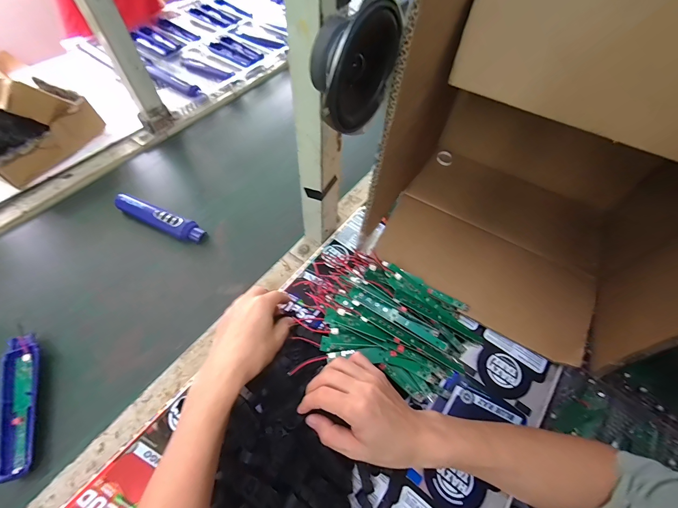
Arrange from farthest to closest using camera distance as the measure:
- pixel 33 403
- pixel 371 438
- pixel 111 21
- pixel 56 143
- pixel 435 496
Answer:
pixel 56 143 → pixel 111 21 → pixel 33 403 → pixel 435 496 → pixel 371 438

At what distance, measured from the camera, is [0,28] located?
154.3 centimetres

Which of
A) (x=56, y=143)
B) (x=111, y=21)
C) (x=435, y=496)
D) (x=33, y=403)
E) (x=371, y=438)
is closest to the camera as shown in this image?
(x=371, y=438)

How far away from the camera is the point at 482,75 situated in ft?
1.00

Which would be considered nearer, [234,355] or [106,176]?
[234,355]

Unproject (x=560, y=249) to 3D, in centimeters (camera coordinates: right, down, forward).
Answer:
(51.8, -1.0, 72.1)

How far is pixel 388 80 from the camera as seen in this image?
26.4cm

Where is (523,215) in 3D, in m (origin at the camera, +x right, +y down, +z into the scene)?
(0.422, -0.088, 0.706)

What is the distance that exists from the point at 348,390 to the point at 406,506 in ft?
0.49

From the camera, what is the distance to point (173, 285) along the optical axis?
0.49 m

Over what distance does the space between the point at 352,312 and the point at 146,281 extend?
0.33m

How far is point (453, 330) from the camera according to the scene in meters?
0.43

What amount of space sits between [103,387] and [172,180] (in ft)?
1.43

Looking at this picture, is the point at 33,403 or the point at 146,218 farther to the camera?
the point at 146,218

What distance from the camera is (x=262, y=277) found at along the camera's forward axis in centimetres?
49.4

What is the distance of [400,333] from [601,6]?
15.26 inches

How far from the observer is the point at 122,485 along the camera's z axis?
335 millimetres

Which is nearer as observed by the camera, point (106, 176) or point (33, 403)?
point (33, 403)

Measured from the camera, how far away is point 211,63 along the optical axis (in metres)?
0.81

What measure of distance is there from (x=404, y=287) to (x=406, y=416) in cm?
16.3

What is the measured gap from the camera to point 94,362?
1.412ft

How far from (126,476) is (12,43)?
7.670 feet

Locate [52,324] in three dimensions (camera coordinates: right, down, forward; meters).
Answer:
(-0.398, 0.098, 0.428)
